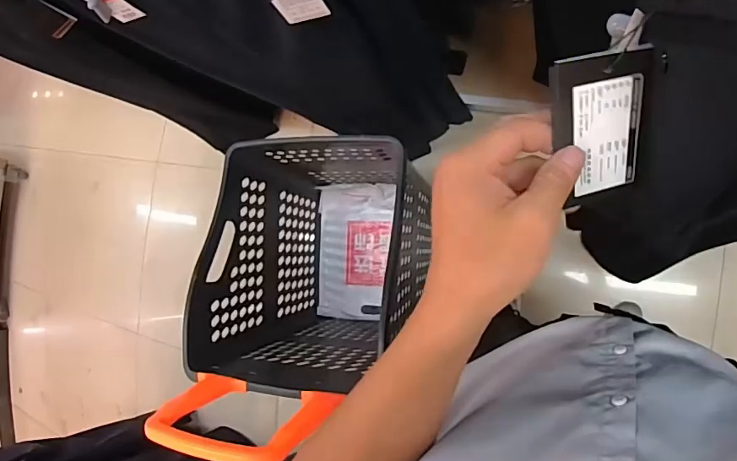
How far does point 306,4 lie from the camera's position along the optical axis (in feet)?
1.84

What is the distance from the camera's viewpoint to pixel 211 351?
3.119ft

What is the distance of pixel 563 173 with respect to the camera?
0.26m

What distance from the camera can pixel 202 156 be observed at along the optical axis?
1687mm

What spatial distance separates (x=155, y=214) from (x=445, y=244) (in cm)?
167.5

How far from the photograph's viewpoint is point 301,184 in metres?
1.32

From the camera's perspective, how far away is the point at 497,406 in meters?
0.34

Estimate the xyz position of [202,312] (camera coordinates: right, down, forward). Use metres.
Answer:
(-0.323, 0.156, 0.953)

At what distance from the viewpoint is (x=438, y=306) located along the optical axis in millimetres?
272

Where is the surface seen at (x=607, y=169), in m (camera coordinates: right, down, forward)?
(0.137, -0.035, 0.275)

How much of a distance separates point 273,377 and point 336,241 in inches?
22.15

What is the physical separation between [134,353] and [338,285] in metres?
0.97

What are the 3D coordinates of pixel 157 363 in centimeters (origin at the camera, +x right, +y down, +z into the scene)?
(-78.8, 48.2, 175.2)

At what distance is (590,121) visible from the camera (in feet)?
0.82

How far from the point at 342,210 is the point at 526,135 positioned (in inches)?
45.93

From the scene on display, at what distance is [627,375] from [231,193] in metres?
0.86

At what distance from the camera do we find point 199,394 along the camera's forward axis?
0.78m
